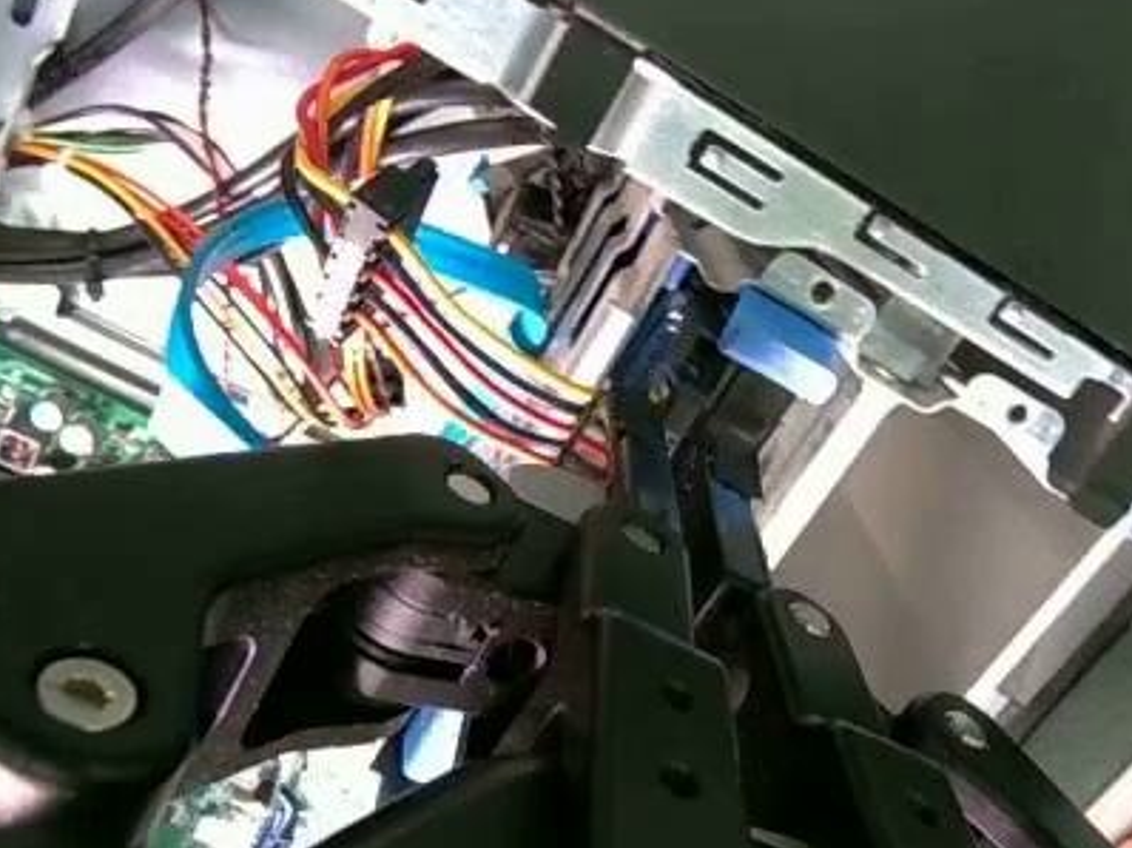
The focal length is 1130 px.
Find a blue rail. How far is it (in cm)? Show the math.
Position in the image: (789, 340)
Opposite edges: (729, 315), (840, 374)
Size in pixels = √((840 - 729)² + (374 - 315)²) = 126 px
Real size ≈ 1.8 cm
Distance = focal length × real size / size in pixels = 1130 × 1.8 / 126 = 16.1 cm
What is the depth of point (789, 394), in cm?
17.3
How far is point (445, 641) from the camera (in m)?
0.110
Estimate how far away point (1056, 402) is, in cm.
16.9
